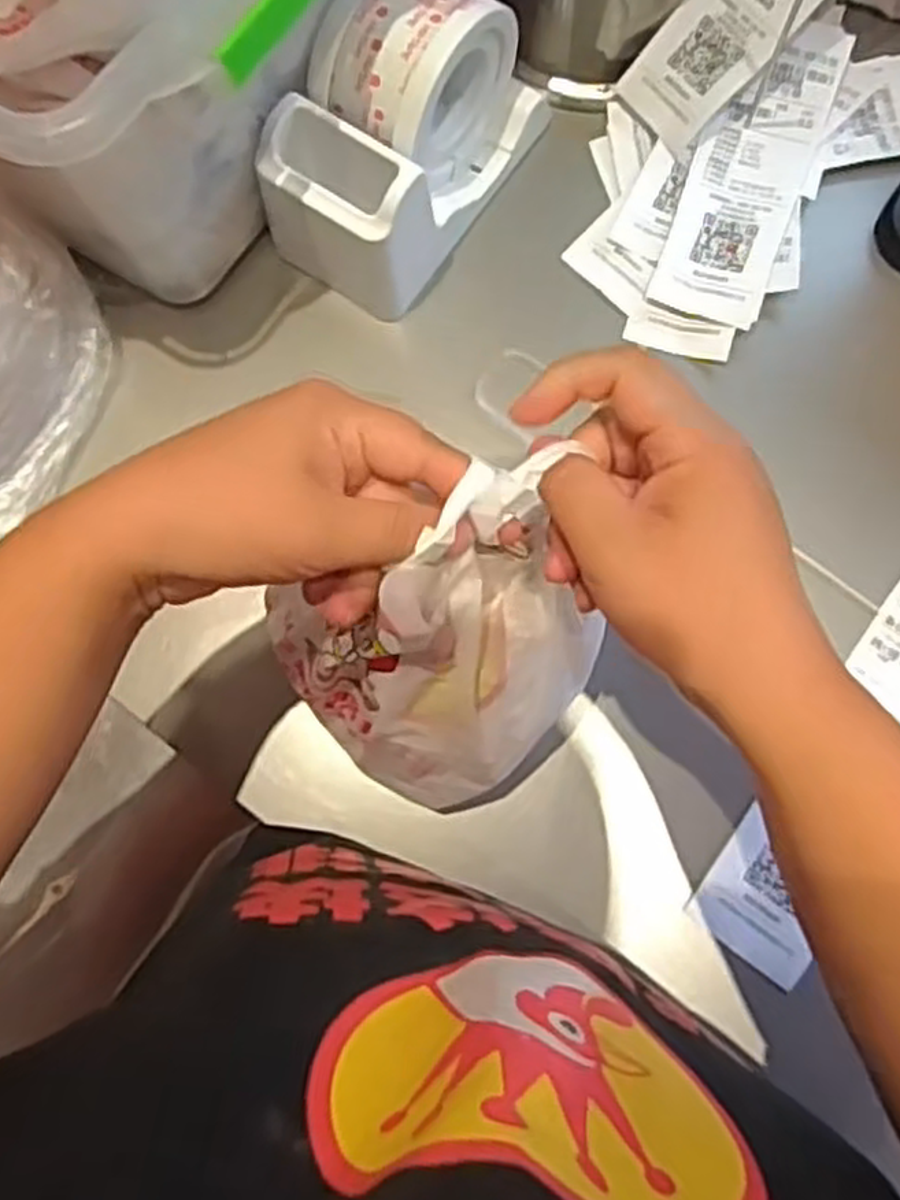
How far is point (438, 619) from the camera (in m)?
0.317
